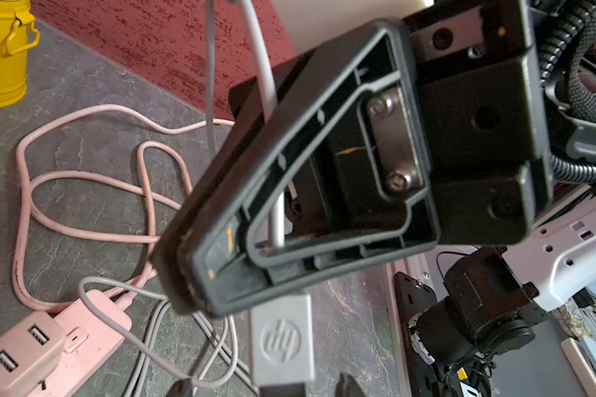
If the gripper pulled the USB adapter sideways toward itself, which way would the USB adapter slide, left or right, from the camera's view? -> right
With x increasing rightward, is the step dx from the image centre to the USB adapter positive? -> no
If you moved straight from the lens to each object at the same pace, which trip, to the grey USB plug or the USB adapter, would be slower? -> the USB adapter
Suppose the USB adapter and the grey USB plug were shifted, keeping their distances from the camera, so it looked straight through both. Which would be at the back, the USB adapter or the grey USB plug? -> the USB adapter
